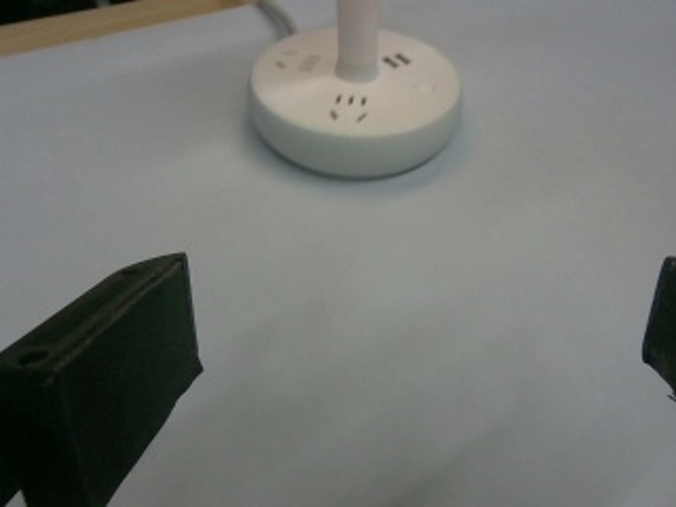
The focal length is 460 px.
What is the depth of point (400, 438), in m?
0.158
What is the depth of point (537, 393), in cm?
17.1
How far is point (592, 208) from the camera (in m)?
0.237
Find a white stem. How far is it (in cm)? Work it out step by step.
Pixel: (358, 58)
Opposite edges: (339, 41), (377, 41)
Span in pixels = 377 − 339 = 38 px
Real span ≈ 1.9 cm
Depth = focal length × real span / span in pixels = 460 × 1.9 / 38 = 23.0 cm
